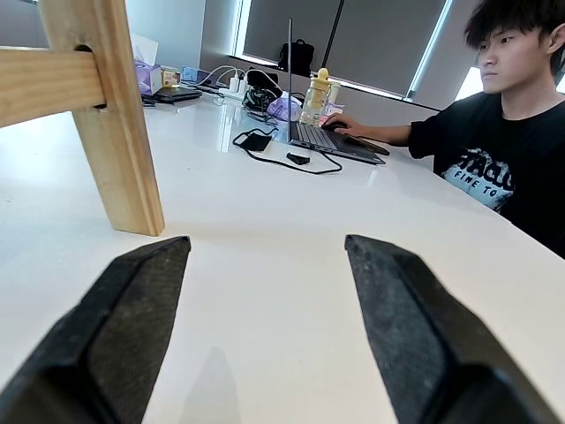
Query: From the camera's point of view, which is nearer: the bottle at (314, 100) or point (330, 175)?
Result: point (330, 175)
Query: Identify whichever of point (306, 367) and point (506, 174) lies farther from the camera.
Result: point (506, 174)
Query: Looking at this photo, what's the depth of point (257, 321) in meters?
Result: 0.164
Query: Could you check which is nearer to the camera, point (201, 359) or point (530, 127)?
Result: point (201, 359)
